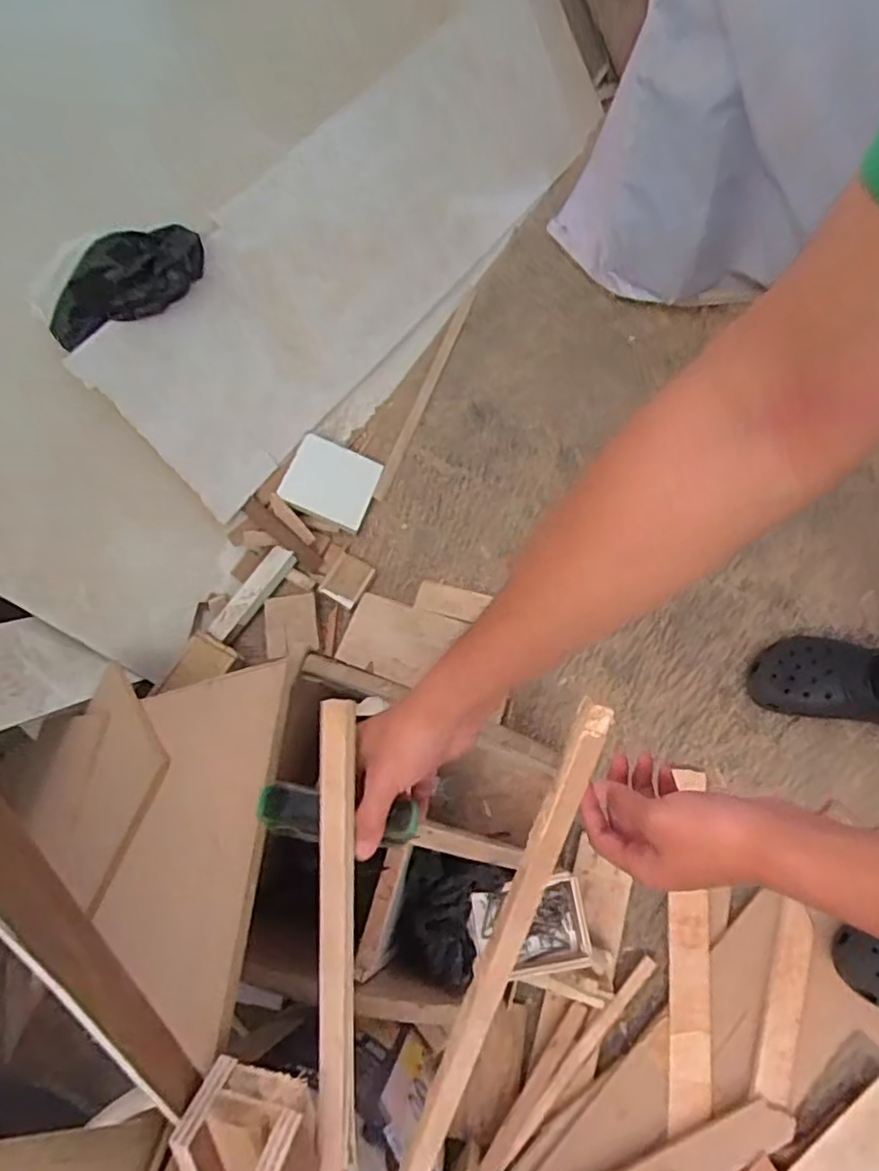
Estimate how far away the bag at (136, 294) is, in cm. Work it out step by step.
Edge pixels: (50, 316), (204, 249)
Actual size ≈ 21.4 cm
Size in the image = √((204 - 50)² + (316 - 249)²) = 168 px
Focal length ≈ 630 px
Distance = focal length × actual size / size in the image = 630 × 21.4 / 168 = 80.2 cm
